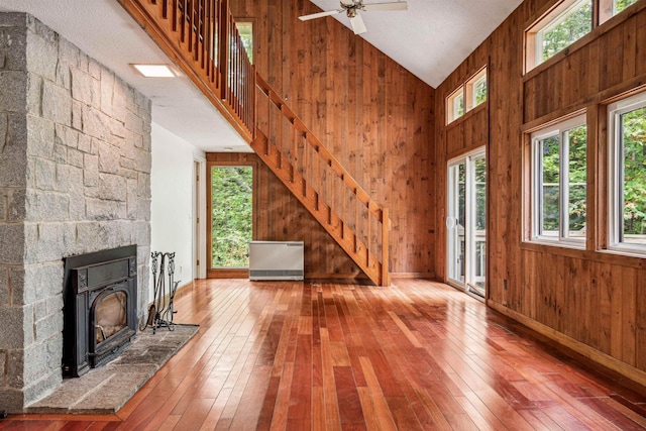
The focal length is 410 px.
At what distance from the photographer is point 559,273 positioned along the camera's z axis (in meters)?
3.87

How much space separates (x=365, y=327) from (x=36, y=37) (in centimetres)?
355

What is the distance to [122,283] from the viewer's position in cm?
348

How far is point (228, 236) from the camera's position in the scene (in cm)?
753

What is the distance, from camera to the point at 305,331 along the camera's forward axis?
4062 mm

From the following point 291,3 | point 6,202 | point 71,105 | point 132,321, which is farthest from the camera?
point 291,3

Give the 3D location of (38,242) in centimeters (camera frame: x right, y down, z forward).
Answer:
(-171, 16, 249)

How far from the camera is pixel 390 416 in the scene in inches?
93.3

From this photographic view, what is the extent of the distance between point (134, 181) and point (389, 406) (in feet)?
9.61

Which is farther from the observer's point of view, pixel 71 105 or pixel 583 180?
pixel 583 180

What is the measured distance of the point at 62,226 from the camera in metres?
2.70

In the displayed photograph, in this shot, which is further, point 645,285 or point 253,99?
point 253,99

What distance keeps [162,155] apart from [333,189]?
125 inches

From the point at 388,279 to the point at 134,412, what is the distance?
4889 millimetres

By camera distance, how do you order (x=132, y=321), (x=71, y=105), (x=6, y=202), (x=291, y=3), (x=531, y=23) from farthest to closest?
1. (x=291, y=3)
2. (x=531, y=23)
3. (x=132, y=321)
4. (x=71, y=105)
5. (x=6, y=202)

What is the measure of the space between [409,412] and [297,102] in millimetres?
6096

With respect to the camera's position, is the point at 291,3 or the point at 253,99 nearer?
the point at 253,99

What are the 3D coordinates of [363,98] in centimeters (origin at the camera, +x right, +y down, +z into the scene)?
(75, -214, 754)

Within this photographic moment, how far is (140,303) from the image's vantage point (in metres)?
3.98

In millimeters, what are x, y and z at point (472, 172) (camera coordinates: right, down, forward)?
(2234, -647, 6152)

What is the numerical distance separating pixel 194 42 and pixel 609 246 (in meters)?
3.60

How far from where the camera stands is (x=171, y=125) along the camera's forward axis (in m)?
5.14

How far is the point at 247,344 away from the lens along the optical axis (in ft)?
12.0
